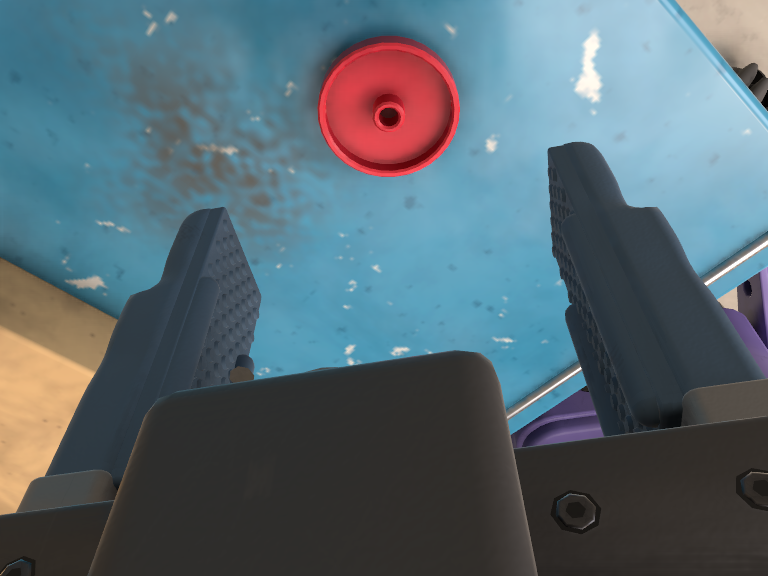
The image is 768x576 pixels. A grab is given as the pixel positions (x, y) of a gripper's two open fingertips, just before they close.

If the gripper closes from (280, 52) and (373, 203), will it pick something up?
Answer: No

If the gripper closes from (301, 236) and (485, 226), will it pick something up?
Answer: No

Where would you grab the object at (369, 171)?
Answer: [[283, 111], [494, 102]]

